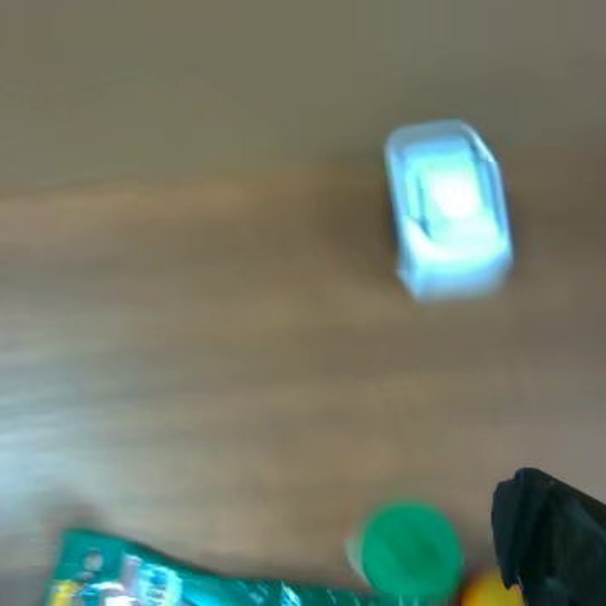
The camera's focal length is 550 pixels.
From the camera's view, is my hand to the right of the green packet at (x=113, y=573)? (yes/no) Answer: yes
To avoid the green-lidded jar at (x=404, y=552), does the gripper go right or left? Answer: left
